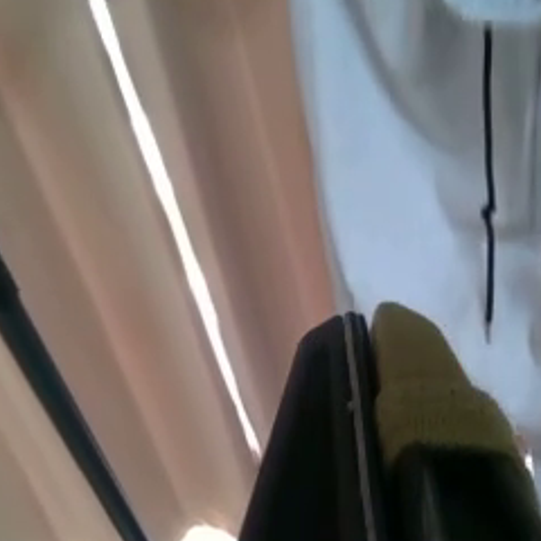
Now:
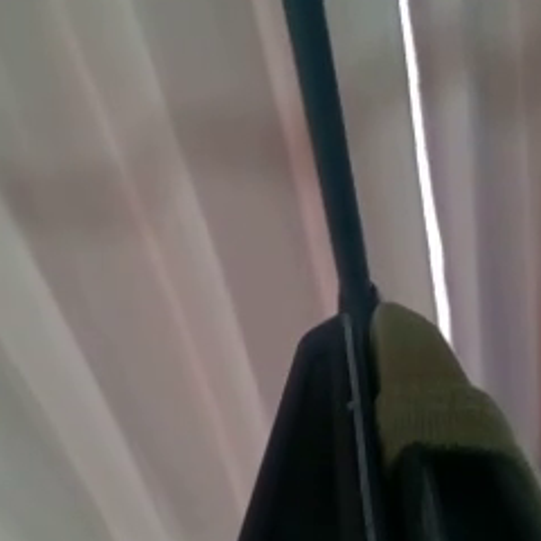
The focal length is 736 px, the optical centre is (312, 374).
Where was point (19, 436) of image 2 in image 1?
out of view
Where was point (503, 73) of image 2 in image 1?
out of view
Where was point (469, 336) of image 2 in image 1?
[215, 264]
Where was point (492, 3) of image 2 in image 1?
out of view
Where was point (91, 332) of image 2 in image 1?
out of view
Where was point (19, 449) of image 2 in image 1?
out of view
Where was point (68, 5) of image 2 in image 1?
out of view
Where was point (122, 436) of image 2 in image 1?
out of view
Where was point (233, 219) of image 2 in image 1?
out of view
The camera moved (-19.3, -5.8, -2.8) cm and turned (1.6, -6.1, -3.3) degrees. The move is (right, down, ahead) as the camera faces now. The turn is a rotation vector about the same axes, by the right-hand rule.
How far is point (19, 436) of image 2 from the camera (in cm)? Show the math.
Same point in image 1: out of view, so can't triangulate
Depth ≈ 86.1 cm
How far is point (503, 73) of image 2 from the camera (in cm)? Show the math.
Same point in image 1: out of view, so can't triangulate
Depth ≈ 63.8 cm
